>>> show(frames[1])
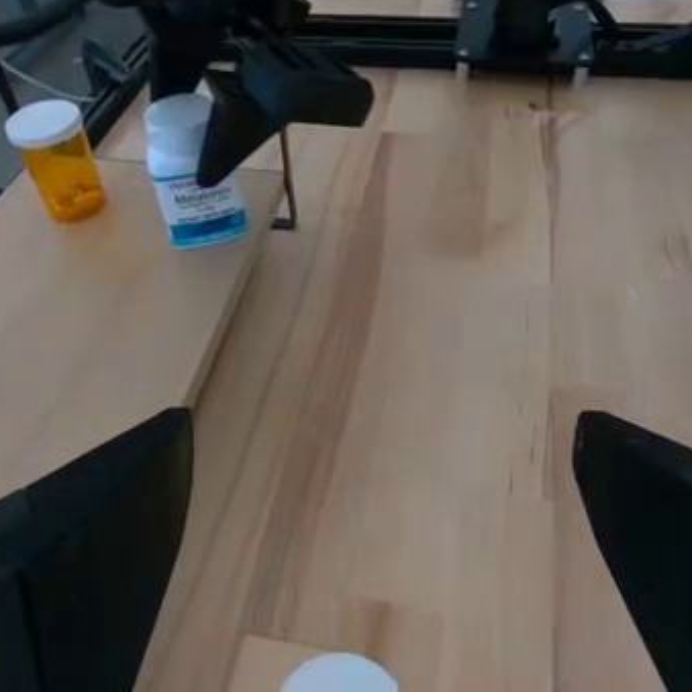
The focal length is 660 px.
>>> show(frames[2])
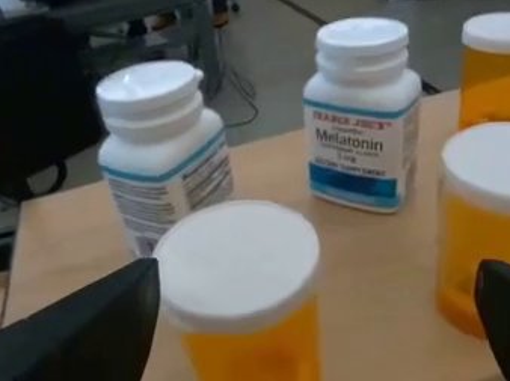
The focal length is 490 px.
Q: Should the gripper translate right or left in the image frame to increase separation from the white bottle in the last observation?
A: Left.
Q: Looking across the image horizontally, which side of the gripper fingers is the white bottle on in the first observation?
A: Left.
